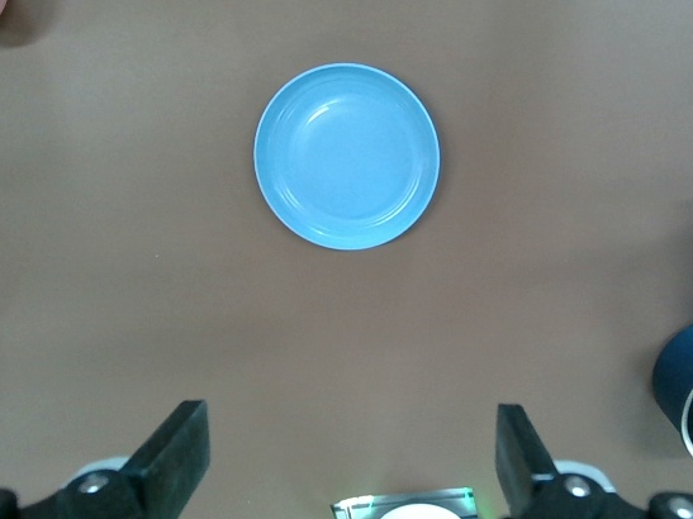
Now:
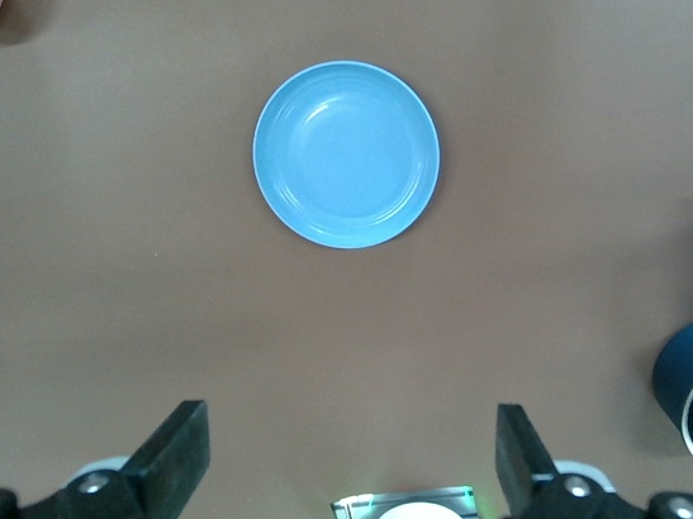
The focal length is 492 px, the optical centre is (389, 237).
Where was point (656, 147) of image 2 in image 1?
[656, 149]
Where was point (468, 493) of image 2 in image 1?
[468, 494]
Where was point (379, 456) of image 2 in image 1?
[379, 457]
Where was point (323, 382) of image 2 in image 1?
[324, 384]
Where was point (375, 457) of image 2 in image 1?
[375, 458]
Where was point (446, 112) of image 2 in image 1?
[446, 114]
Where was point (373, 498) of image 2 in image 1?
[373, 499]
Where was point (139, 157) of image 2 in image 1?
[141, 159]
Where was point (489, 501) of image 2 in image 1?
[489, 502]
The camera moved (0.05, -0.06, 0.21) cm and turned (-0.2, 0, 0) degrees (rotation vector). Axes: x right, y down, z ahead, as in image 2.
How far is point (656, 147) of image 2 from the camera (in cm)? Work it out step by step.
Match in image 1: (656, 149)
Lens distortion: small
Corrected for the turn = (656, 149) rotated by (0.2, 0, 0) degrees = (656, 147)
Shift in x = 656 − 656 = 0 px, too small to triangulate
Depth by eye ≈ 52.8 cm
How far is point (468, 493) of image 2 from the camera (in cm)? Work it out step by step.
Match in image 1: (468, 494)
Lens distortion: small
Corrected for the turn = (468, 494) rotated by (0.2, 0, 0) degrees = (468, 492)
Shift in y = 492 − 493 = -1 px, too small to triangulate
Depth by eye ≈ 66.7 cm
